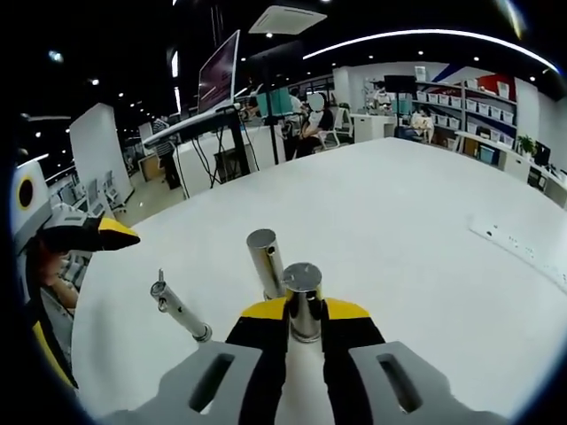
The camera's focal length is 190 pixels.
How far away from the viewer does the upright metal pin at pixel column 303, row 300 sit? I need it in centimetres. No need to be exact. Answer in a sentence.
From the lens, the upright metal pin at pixel column 303, row 300 is about 9 centimetres away.
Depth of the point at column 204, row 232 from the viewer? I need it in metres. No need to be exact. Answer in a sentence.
Measured from the camera, the point at column 204, row 232 is 0.25 metres away.
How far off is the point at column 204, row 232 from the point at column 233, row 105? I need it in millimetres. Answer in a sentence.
As the crow flies, the point at column 233, row 105 to the point at column 204, row 232 is 307 millimetres.
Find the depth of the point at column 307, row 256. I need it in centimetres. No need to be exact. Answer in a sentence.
The distance from the camera to the point at column 307, row 256 is 19 centimetres.
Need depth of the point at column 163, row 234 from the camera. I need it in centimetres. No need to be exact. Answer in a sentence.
The point at column 163, row 234 sits 26 centimetres from the camera.
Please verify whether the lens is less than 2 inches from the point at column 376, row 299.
No.
